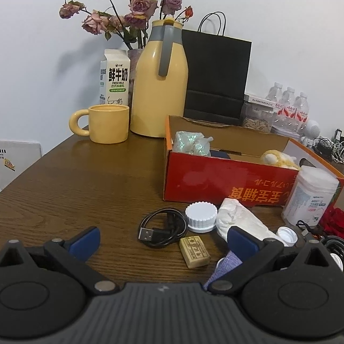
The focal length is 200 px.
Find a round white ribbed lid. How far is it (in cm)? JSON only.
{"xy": [201, 216], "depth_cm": 21.8}
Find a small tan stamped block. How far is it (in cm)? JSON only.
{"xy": [194, 252], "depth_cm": 17.7}
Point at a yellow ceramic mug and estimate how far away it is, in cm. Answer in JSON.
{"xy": [107, 127], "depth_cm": 41.1}
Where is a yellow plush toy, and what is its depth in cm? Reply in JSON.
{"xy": [280, 158], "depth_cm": 31.8}
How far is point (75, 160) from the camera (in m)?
0.346
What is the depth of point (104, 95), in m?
0.523
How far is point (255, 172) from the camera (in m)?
0.235
